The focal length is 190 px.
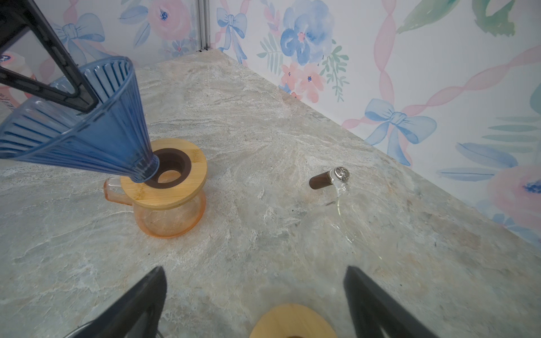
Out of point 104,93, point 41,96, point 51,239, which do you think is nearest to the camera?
point 41,96

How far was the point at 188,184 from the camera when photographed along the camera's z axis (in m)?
0.228

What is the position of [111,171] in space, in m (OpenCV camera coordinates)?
(-0.123, 0.003, 0.162)

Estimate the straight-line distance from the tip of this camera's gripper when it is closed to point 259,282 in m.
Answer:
0.198

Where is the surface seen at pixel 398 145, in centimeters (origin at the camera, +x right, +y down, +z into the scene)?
(35.4, -5.4, 46.8)

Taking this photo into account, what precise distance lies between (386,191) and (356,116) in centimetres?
20.2

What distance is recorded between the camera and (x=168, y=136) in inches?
15.98

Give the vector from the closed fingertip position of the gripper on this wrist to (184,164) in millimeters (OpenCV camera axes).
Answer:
(-90, -55, 150)

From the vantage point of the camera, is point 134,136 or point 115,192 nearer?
point 134,136

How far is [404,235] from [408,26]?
372mm

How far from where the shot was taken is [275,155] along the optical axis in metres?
0.418

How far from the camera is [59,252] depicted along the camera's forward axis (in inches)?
9.94

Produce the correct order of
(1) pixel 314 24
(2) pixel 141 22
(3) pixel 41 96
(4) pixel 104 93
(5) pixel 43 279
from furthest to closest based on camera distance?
(2) pixel 141 22 → (1) pixel 314 24 → (5) pixel 43 279 → (4) pixel 104 93 → (3) pixel 41 96

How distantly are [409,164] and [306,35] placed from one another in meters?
0.404

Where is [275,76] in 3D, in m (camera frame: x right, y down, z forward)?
(0.063, -0.278, 0.609)

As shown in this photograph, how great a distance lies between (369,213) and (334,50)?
0.371 m

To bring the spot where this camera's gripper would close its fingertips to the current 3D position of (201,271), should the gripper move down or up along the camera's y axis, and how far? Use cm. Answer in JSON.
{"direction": "down", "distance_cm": 8.3}

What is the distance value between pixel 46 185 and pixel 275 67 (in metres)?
0.589

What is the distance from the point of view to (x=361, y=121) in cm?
50.2

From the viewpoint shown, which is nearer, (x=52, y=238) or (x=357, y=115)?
(x=52, y=238)

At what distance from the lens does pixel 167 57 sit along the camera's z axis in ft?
2.238

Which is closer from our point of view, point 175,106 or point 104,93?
point 104,93

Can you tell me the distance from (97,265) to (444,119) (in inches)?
25.72

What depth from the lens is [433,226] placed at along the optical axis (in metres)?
0.366

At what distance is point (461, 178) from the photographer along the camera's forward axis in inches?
16.43

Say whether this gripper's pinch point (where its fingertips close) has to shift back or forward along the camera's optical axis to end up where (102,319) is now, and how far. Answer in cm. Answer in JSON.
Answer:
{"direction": "back", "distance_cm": 3.1}

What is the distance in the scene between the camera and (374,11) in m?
0.387
